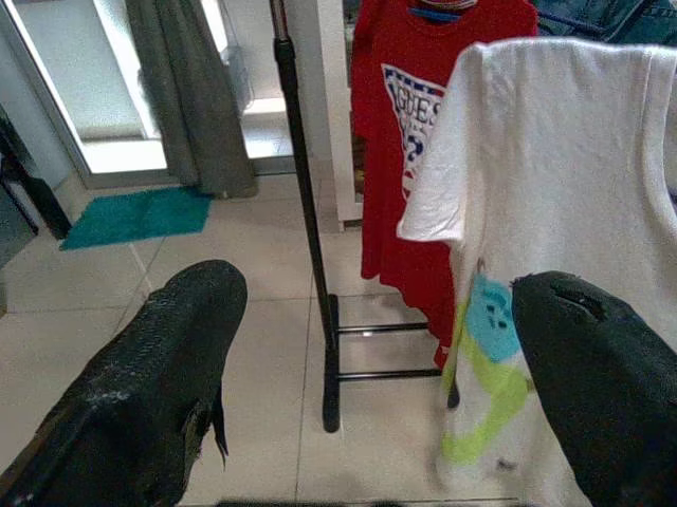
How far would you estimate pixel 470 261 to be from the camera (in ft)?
1.60

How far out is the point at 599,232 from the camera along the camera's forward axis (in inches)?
14.31

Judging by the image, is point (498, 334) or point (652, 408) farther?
point (498, 334)

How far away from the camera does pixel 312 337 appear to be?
1111mm

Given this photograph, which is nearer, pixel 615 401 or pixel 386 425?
pixel 615 401

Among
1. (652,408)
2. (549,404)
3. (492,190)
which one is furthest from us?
(492,190)

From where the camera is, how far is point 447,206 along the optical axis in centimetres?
47.2

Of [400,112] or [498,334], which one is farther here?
[400,112]

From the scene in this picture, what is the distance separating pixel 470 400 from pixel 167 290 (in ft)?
1.77

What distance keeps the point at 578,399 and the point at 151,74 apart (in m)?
1.47

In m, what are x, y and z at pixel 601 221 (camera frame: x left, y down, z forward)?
(-0.215, -0.028, 0.359)

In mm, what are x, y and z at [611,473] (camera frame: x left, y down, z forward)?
(-44, 36, 70)

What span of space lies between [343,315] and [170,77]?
0.89m

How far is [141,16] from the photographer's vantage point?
1196 mm

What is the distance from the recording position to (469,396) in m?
0.55

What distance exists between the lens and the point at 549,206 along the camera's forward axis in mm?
384

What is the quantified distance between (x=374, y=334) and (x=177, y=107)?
0.94 metres

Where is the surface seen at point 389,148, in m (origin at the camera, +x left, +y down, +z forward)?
(-0.080, -0.183, 0.742)

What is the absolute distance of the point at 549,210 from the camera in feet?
1.26

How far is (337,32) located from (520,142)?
2.711ft

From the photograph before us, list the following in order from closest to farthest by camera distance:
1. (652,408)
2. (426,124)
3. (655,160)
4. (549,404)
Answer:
1. (652,408)
2. (549,404)
3. (655,160)
4. (426,124)

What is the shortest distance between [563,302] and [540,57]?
1.062 feet

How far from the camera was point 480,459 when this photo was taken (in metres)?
0.61
